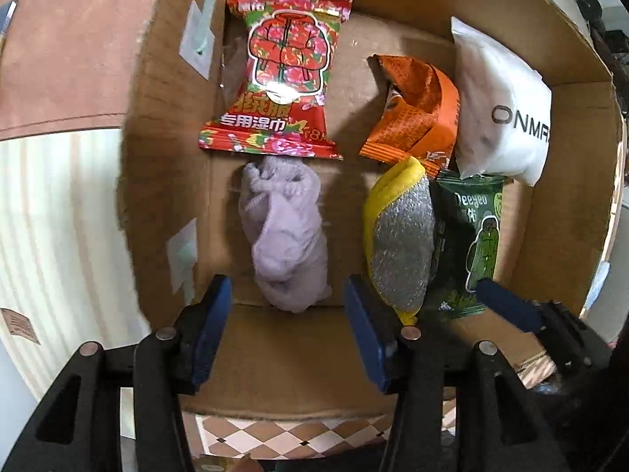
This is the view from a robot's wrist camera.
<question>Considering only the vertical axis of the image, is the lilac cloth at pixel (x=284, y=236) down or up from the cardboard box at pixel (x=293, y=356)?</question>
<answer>up</answer>
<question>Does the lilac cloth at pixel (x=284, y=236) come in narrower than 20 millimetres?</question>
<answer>no</answer>
